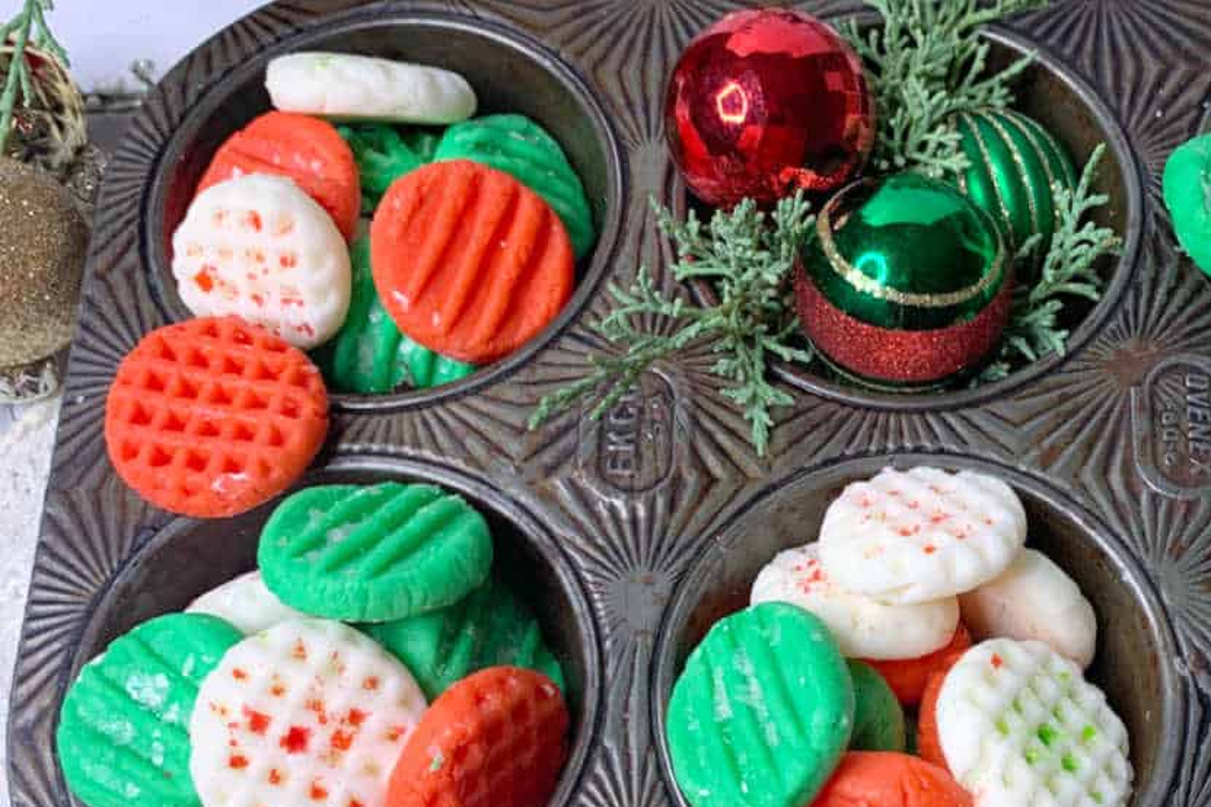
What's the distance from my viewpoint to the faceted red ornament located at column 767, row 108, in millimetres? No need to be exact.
378 millimeters
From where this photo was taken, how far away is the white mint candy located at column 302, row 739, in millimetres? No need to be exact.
357 millimeters
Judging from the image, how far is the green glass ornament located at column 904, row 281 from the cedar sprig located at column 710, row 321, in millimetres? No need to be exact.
36 millimeters
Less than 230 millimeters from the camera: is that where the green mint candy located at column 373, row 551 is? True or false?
False
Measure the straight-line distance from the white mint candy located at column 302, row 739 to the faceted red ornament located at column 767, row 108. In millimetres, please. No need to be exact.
117 millimeters
